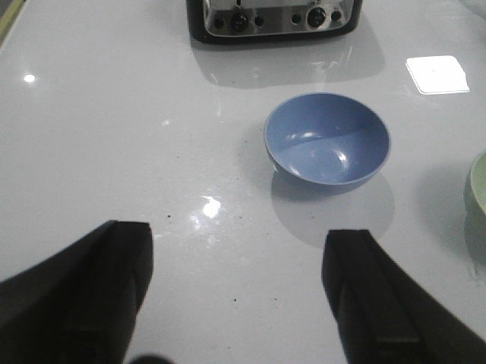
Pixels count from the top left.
Query: How far is the blue bowl seen at x=328, y=143 from me, looking through this camera in centimeters?
Result: 45.9 cm
Query: How wide is the blue bowl seen at x=328, y=143 from the gripper's point of view in centimeters?
Result: 13.2 cm
